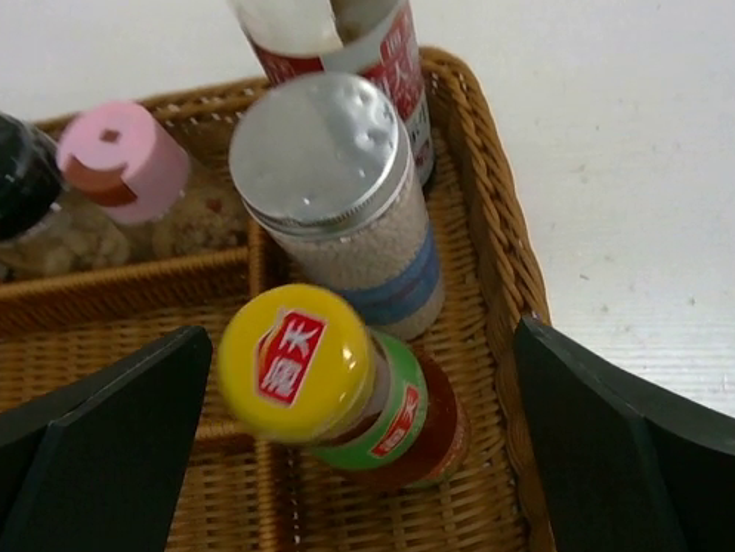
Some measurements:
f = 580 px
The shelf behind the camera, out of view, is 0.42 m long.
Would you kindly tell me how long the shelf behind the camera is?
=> The shelf behind the camera is 0.42 m long.
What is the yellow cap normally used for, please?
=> Sealing the bottle
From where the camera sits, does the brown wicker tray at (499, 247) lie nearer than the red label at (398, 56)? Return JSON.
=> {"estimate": false}
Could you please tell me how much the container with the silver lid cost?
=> I can't tell its price from the photo
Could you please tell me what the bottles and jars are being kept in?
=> They are in a brown wicker basket with divided sections.
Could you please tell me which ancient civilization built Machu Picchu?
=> The Inca
